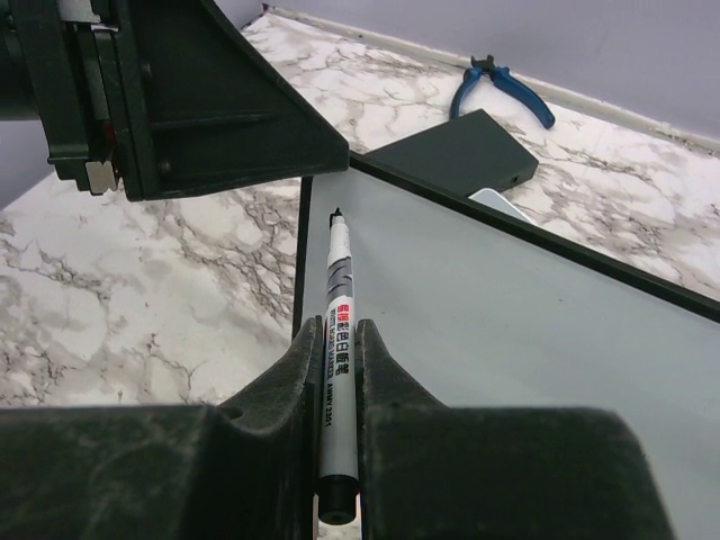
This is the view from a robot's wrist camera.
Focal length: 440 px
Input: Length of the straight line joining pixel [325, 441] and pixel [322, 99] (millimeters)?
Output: roughly 525 millimeters
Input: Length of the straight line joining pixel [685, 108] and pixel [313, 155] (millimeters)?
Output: roughly 544 millimeters
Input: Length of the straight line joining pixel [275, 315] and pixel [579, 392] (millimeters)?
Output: roughly 261 millimeters
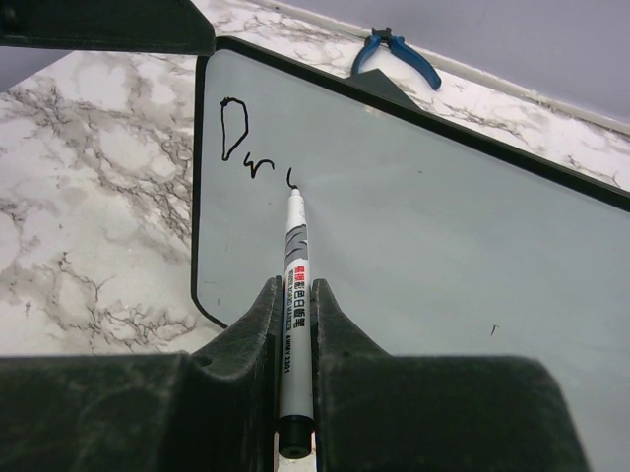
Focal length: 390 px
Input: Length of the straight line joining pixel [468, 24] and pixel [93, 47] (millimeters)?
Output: roughly 539 millimeters
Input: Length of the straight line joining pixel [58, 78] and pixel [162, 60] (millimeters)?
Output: roughly 132 millimeters
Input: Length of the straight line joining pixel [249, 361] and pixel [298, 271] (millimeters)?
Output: roughly 71 millimeters
